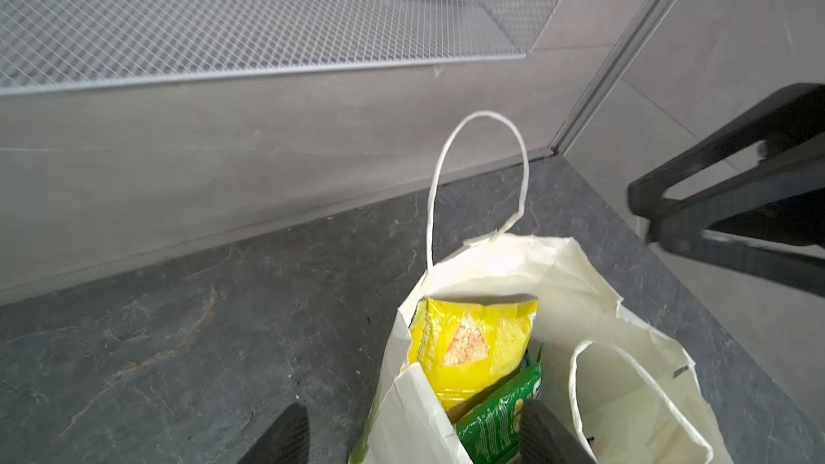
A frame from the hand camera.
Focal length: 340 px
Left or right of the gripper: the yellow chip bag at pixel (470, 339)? Right
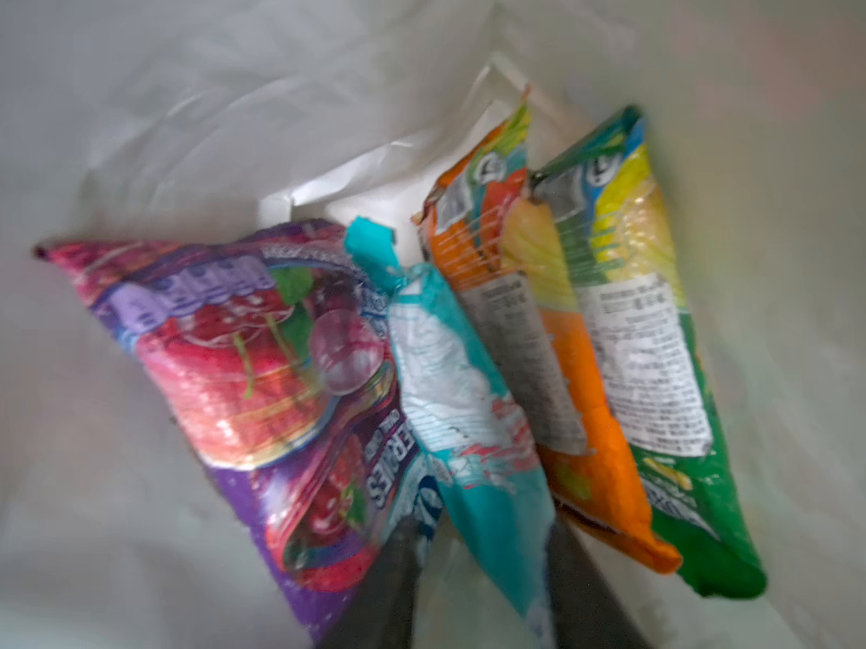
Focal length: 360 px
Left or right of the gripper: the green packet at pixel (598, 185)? Right
